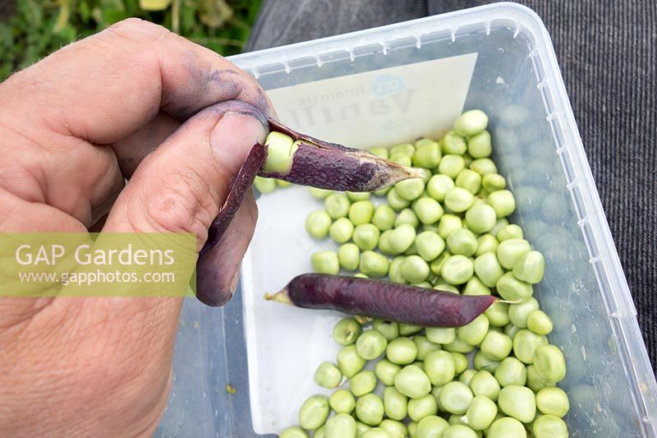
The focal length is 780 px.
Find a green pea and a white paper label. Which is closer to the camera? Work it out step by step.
Green pea: pixel (412, 382), depth: about 21.5 cm
White paper label: pixel (379, 103), depth: about 23.9 cm
Depths: 21.5 < 23.9
Answer: green pea
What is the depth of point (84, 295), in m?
0.15
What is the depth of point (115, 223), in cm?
15.6
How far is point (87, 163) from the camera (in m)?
0.17
